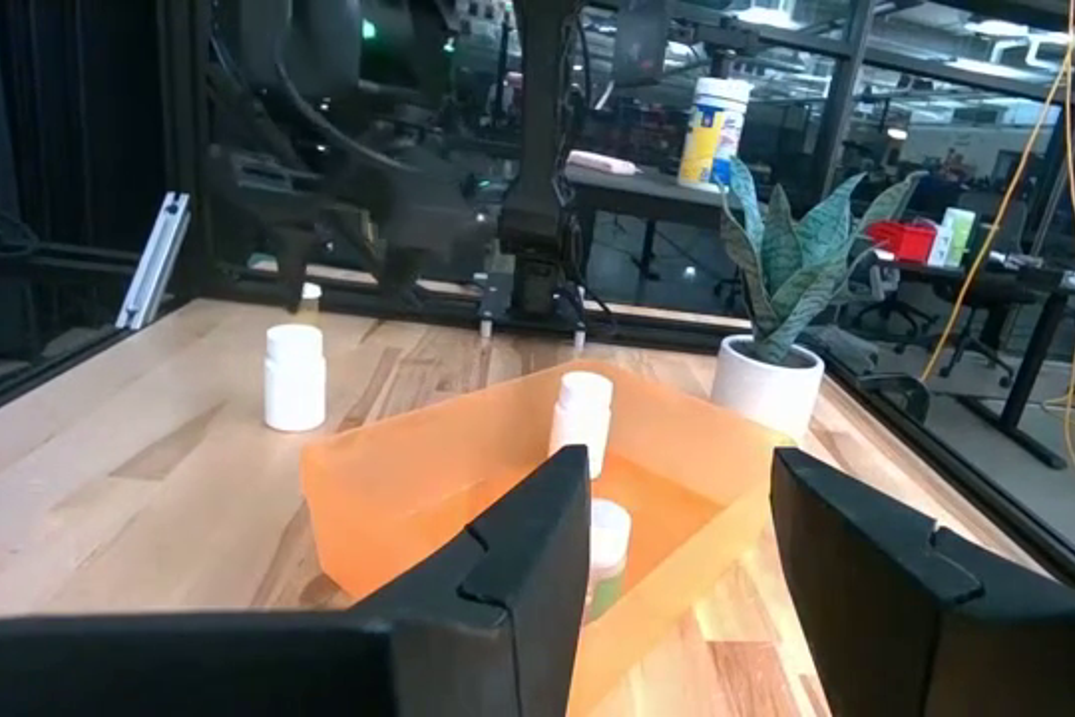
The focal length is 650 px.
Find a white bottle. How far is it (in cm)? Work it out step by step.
Pixel: (295, 345)
Endpoints: (295, 325), (295, 431)
Size in the image = 431 - 325 = 106 px
Physical size: about 7.5 cm
Distance from the camera = focal length * physical size / size in the image = 650 * 7.5 / 106 = 46.0 cm
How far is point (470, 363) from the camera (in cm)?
63.4
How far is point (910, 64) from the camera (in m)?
3.394
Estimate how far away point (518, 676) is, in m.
0.062
